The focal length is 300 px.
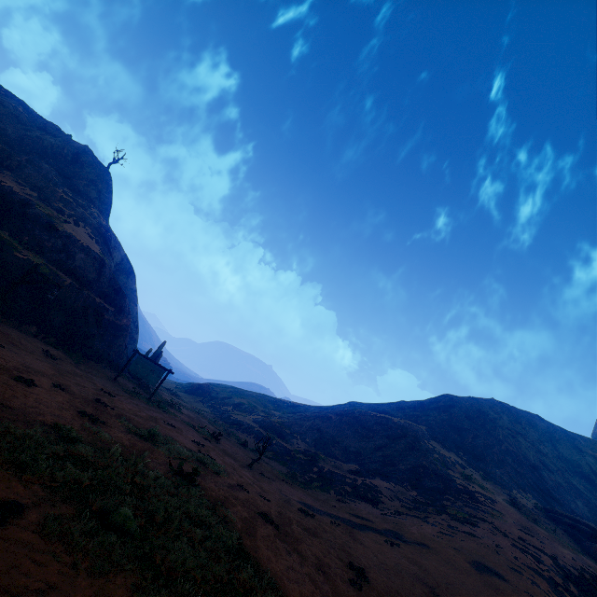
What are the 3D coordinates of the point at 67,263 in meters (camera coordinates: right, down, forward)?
(-16.44, -2.49, 21.25)

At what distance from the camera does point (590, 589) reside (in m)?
15.4

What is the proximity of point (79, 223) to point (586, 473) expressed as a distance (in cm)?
7231

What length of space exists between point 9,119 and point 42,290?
30725mm

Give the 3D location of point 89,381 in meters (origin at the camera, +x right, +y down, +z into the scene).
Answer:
(-9.37, 3.73, 13.35)

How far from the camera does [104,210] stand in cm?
4138

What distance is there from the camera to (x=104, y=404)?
1074cm

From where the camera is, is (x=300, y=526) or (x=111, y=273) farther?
(x=111, y=273)

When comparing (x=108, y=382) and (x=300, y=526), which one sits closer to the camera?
(x=300, y=526)

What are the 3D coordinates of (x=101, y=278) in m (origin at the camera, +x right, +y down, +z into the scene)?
(-15.83, -1.61, 23.95)

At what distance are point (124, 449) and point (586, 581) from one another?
24.1 metres

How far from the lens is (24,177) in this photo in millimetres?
26188

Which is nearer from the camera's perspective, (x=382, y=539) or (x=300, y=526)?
(x=300, y=526)

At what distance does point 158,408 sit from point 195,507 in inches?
535

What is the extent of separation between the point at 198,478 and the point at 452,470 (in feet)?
90.5

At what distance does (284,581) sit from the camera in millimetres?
5734

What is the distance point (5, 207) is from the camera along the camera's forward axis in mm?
19766

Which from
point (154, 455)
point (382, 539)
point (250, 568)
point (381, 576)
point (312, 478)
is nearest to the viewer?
point (250, 568)

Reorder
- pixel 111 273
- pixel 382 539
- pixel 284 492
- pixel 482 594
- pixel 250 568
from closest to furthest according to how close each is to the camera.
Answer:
pixel 250 568 → pixel 482 594 → pixel 382 539 → pixel 284 492 → pixel 111 273

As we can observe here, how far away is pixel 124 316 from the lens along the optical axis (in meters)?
24.7

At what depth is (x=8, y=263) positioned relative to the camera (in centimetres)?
1600

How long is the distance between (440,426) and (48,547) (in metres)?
45.8

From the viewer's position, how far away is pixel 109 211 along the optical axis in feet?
140
